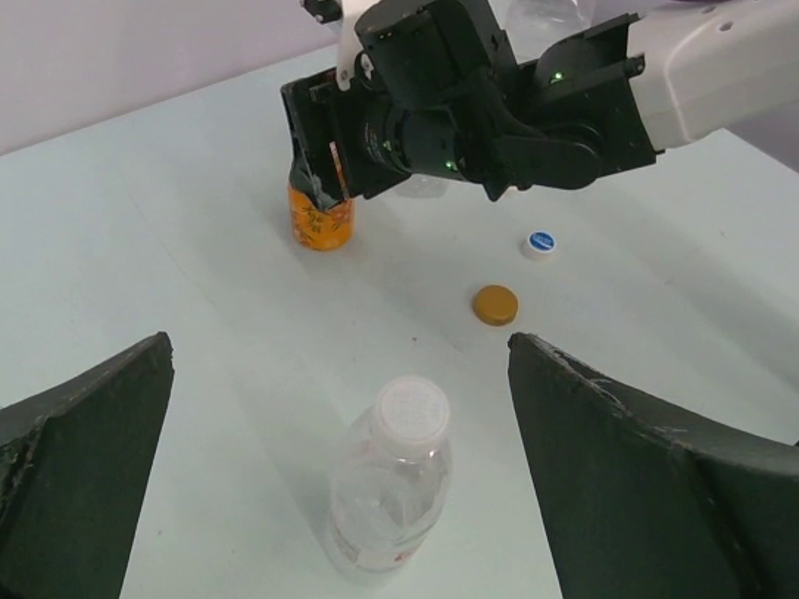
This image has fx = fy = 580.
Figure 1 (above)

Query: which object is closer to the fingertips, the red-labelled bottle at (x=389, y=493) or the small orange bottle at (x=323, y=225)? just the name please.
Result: red-labelled bottle
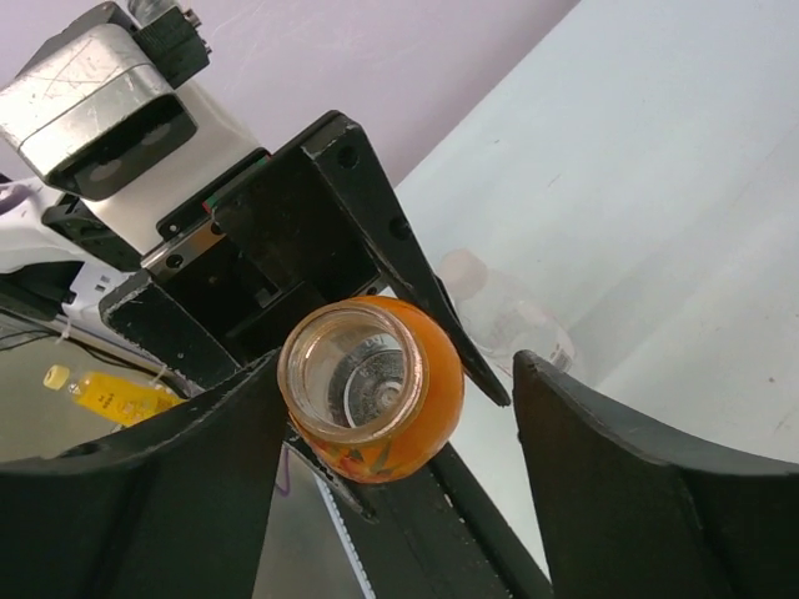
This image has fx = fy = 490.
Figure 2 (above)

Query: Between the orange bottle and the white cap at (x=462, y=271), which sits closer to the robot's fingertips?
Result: orange bottle
